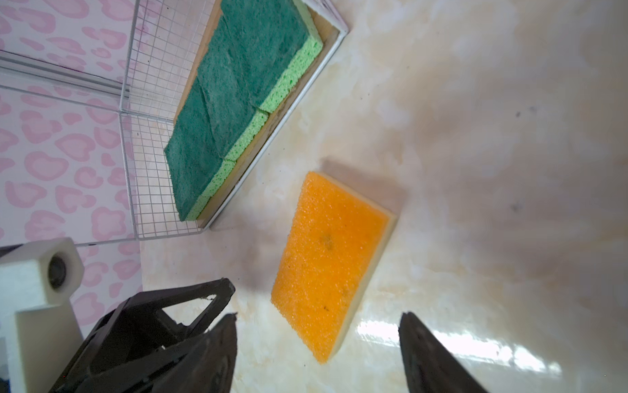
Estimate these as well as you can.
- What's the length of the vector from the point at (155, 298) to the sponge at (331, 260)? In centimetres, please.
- Approximately 15.0 centimetres.
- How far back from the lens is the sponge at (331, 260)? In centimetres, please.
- Approximately 15.5 centimetres.
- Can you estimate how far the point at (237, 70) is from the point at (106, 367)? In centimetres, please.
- Approximately 22.7 centimetres.
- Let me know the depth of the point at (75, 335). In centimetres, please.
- Approximately 15.7 centimetres.
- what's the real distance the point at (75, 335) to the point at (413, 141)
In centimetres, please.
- Approximately 25.2 centimetres.
